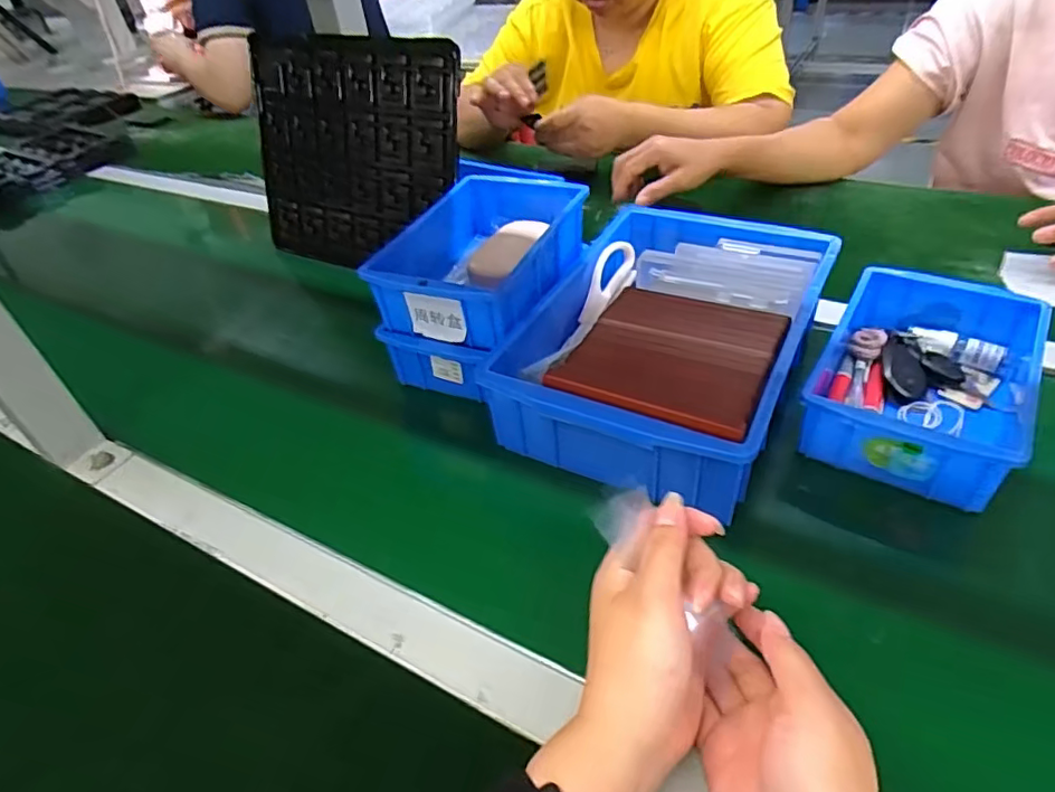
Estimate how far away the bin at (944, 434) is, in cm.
47.9
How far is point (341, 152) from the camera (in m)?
0.699
